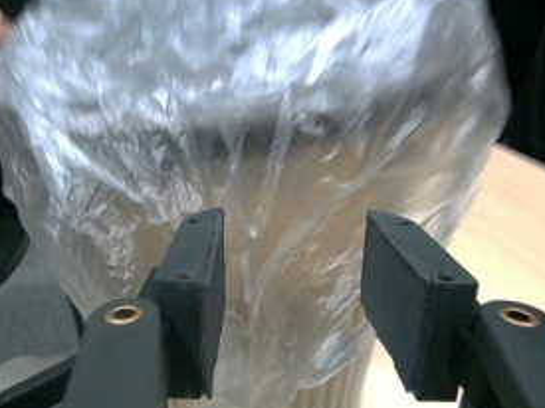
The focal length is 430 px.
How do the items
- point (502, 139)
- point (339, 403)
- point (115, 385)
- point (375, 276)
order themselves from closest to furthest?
point (115, 385)
point (375, 276)
point (339, 403)
point (502, 139)

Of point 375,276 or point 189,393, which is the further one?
point 375,276

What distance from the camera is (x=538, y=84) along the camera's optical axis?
1627 mm

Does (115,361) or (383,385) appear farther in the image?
(383,385)

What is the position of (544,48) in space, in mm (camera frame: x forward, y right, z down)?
(1565, 959, -550)

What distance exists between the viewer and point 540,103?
1.647m

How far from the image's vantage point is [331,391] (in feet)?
0.833

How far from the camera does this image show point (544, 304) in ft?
1.300

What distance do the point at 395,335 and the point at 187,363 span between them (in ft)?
0.137

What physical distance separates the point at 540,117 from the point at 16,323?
1.933 meters

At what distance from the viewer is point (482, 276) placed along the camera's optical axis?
1.407ft

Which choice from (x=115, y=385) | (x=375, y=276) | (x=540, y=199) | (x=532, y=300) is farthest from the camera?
(x=540, y=199)

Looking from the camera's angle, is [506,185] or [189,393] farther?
[506,185]

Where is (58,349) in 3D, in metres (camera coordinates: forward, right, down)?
(1.132, -0.581, 0.395)

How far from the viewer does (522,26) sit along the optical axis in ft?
5.099

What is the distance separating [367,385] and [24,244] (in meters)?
0.334

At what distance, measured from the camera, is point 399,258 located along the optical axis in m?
0.086

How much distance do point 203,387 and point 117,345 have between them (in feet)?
0.079

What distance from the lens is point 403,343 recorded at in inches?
3.28

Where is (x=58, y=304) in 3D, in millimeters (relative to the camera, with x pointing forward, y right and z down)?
(1269, -649, 304)

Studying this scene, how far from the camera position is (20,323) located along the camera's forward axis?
3.964ft

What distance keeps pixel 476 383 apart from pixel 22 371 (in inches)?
20.08

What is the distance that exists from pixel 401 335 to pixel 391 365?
11.50 inches
